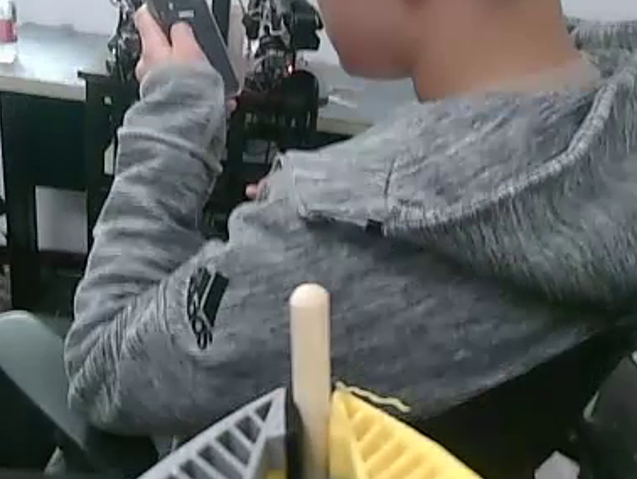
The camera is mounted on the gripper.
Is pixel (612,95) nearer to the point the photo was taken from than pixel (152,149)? yes
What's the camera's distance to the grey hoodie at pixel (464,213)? 18.5 inches
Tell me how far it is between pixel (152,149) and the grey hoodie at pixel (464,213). 12.8 inches
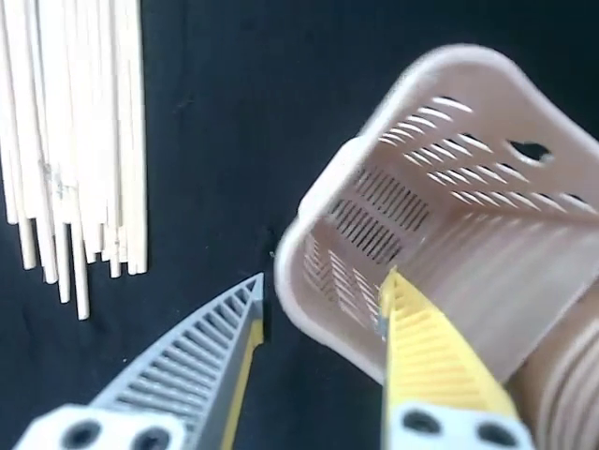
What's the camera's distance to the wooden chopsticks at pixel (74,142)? 9.8 inches
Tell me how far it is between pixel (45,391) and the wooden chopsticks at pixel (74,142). 6.1 inches
